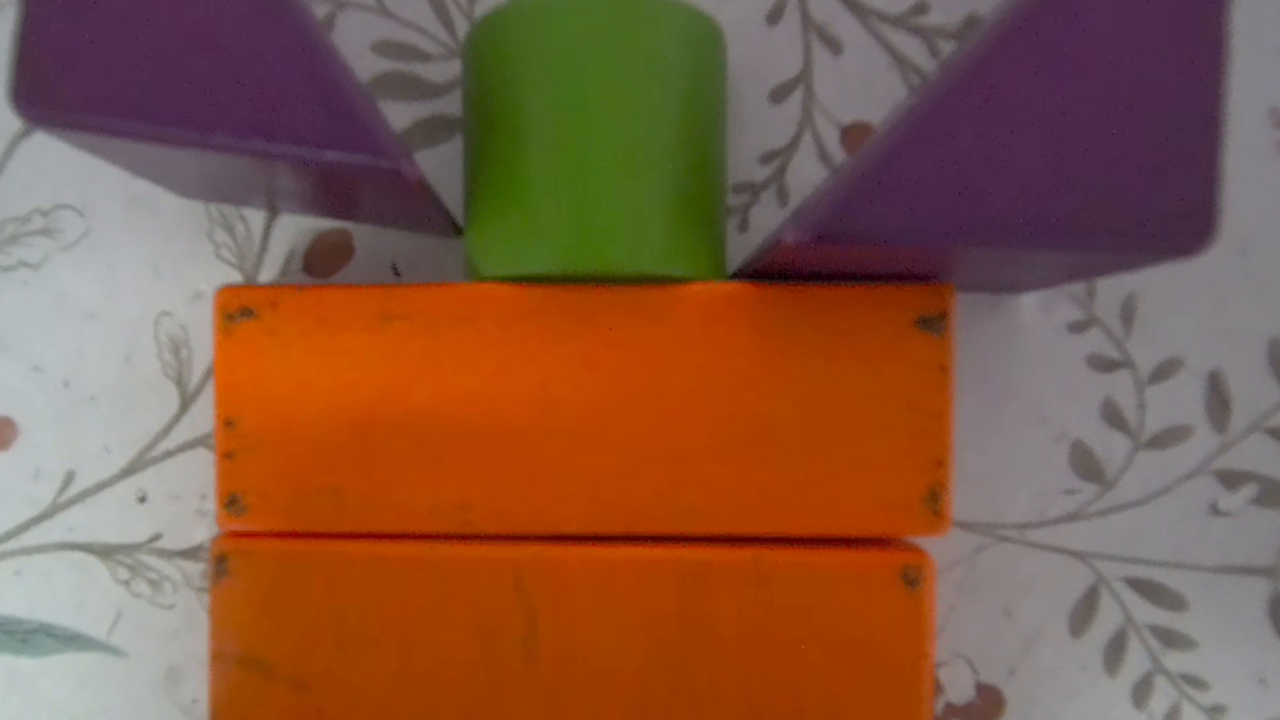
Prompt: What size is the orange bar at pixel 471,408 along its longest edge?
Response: About 8.8 cm.

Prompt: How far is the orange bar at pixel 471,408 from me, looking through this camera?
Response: About 8.3 cm.

